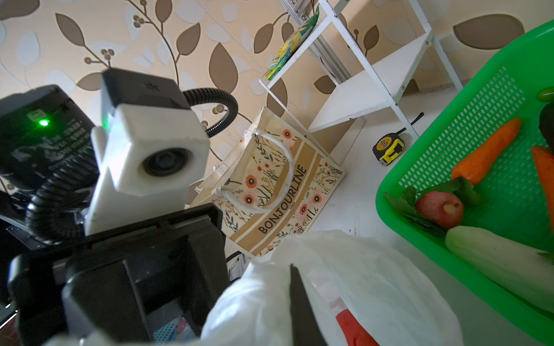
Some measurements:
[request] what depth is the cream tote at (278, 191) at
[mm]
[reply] 500 mm
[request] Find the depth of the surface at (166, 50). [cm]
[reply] 61.4 cm
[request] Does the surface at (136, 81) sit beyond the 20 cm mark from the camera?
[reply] No
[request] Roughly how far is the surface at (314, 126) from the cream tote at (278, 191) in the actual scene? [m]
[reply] 0.219 m
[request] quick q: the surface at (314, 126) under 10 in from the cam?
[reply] No
